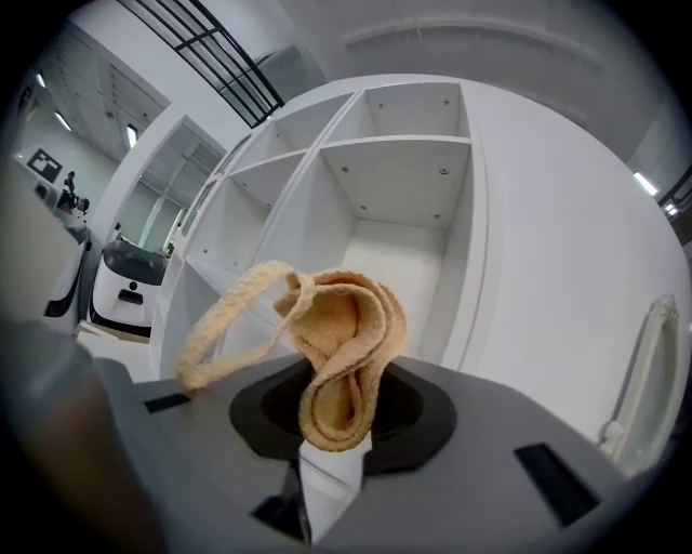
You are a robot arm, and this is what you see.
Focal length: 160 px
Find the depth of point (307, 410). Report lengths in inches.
Around 3.0 inches.

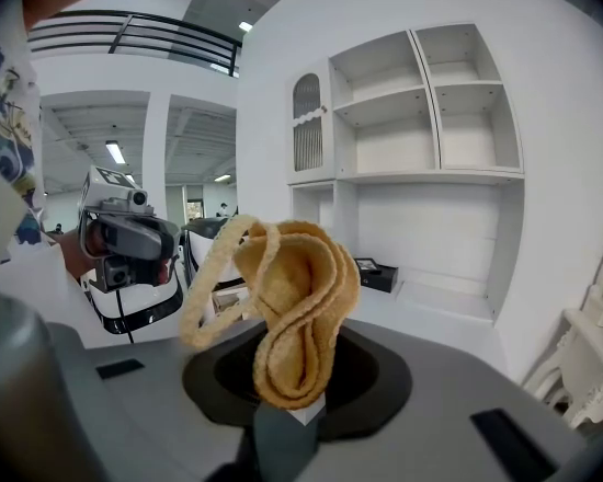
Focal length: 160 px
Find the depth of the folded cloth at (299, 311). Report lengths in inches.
Around 2.9 inches.

